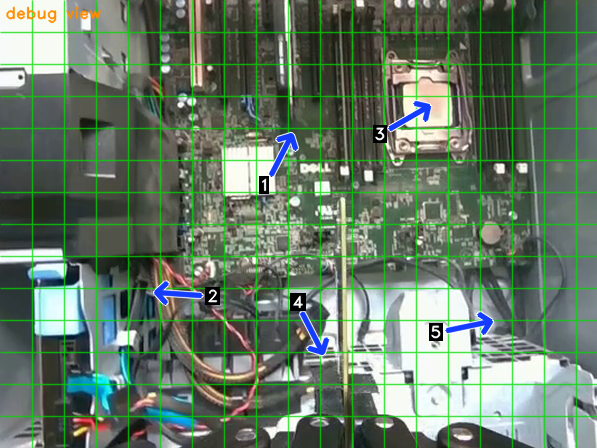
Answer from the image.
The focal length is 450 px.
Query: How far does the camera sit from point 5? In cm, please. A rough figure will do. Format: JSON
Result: {"answer_cm": 40}
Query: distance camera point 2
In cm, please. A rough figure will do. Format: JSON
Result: {"answer_cm": 30}
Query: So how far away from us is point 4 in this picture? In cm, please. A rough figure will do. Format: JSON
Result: {"answer_cm": 31}
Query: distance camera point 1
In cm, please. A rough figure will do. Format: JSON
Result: {"answer_cm": 39}
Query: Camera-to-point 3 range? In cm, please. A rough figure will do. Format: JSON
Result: {"answer_cm": 38}
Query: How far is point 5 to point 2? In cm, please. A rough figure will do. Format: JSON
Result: {"answer_cm": 29}
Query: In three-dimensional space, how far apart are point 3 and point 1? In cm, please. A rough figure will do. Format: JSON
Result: {"answer_cm": 12}
